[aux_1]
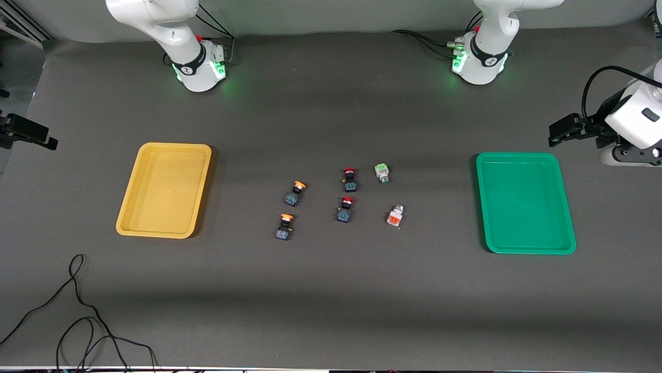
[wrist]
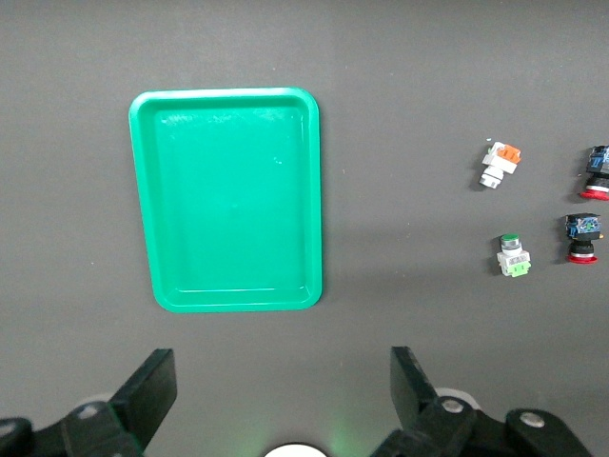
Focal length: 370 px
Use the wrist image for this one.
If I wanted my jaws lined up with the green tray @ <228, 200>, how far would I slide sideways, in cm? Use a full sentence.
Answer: In the left-right direction, the green tray @ <228, 200> is displaced from the claw by 11.1 cm to the left.
